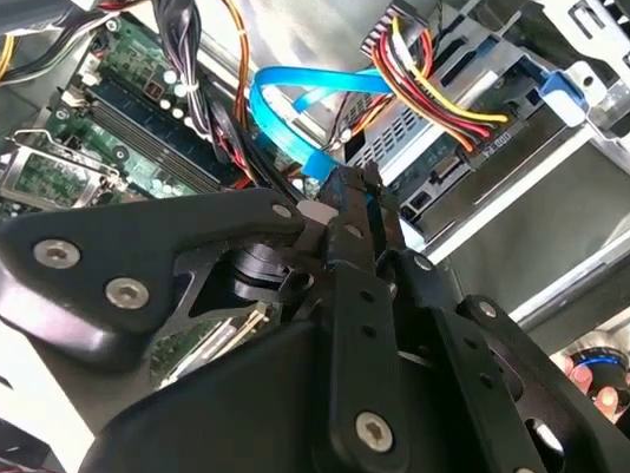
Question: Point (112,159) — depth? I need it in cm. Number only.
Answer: 32.9

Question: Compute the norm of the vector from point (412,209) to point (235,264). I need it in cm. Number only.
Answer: 10.0

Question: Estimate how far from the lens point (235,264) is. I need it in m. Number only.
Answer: 0.107

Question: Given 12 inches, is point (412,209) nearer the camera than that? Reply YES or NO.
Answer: YES

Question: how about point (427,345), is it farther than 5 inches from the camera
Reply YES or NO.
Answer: NO

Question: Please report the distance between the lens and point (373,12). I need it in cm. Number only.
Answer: 28.6

